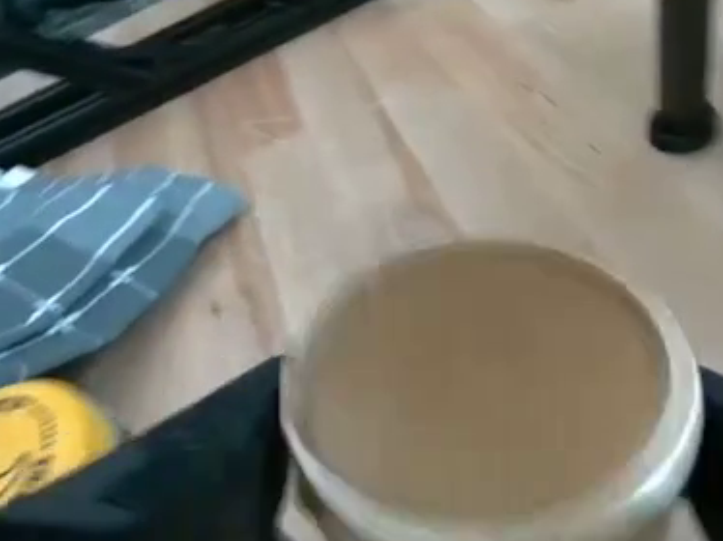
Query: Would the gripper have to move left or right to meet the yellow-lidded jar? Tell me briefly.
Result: Confirmed: left.
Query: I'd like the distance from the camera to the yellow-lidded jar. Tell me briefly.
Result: 12.8 centimeters or so.
